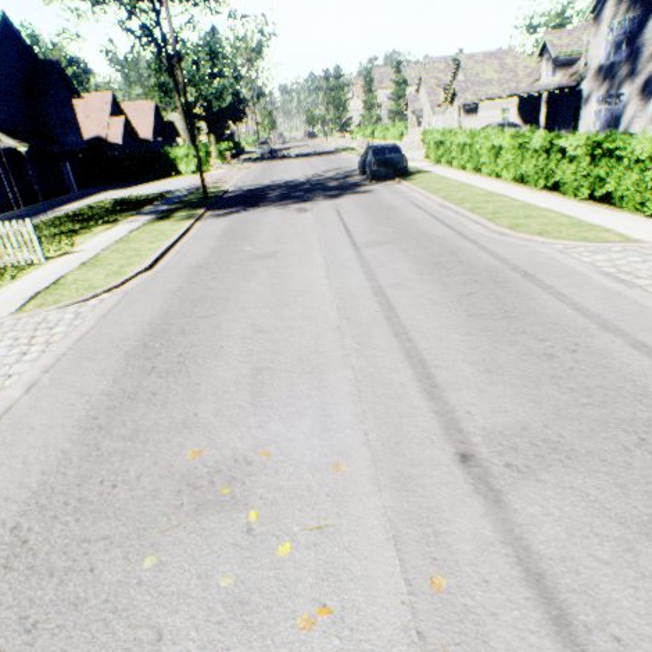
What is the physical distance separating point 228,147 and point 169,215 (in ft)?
129

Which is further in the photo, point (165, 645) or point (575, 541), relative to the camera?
point (575, 541)

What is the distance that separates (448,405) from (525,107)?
1596 inches

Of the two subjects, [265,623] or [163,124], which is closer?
[265,623]

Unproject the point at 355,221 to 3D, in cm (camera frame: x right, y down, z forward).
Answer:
(94, -331, 1413)

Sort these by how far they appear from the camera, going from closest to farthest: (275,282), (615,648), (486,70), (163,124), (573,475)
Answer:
(615,648) → (573,475) → (275,282) → (486,70) → (163,124)

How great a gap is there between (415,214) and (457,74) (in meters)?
42.7

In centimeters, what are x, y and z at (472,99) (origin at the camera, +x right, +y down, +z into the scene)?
(1418, -2194, 4348)

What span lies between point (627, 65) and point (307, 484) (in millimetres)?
30198

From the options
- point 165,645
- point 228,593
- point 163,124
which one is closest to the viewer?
point 165,645

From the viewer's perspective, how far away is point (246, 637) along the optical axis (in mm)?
2756

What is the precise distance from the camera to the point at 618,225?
1025cm

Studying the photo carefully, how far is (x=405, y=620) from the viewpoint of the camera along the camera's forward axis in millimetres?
2759

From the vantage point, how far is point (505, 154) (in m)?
17.6

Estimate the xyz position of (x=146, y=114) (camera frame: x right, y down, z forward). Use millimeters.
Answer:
(-22789, -26802, 56769)

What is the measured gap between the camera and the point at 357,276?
355 inches

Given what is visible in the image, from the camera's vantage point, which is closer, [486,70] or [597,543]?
[597,543]

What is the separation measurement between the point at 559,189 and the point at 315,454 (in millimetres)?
13551

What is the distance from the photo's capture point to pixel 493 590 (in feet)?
9.45

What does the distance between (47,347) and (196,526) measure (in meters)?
5.19

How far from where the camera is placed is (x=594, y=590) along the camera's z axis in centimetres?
281

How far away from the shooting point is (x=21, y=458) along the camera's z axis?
4.64 metres

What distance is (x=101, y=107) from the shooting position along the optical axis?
43.3 meters
